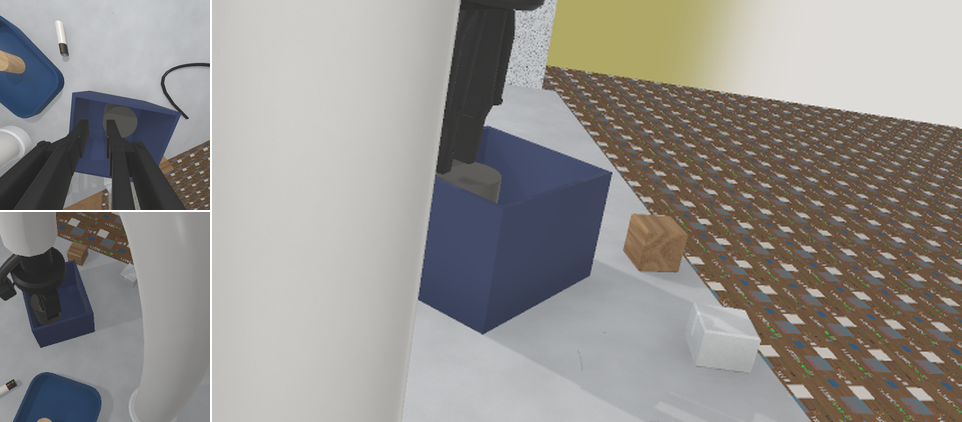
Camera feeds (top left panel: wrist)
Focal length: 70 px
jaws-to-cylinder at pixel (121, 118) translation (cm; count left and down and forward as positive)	(-3, -1, 1)
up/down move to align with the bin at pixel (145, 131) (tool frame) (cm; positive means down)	3
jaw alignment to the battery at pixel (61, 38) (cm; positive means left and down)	(7, -13)
